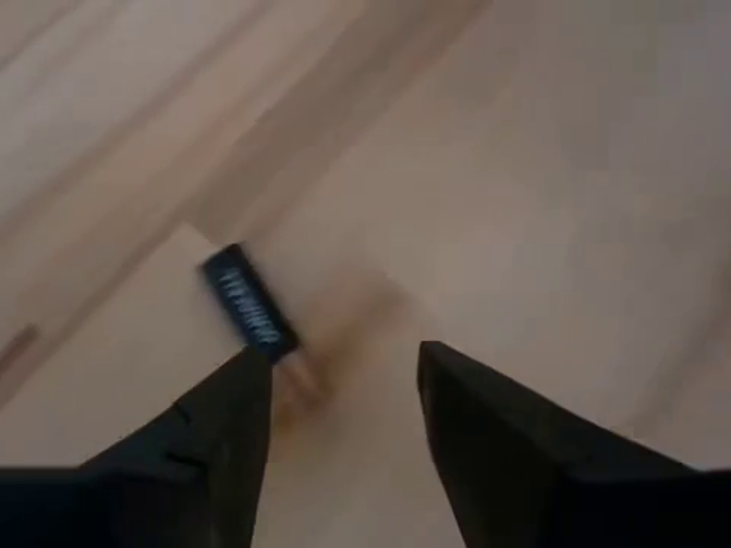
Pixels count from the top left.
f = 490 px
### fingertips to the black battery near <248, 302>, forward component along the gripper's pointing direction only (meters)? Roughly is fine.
about 0.02 meters

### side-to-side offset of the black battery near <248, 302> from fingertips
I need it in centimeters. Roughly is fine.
left: 2 centimeters

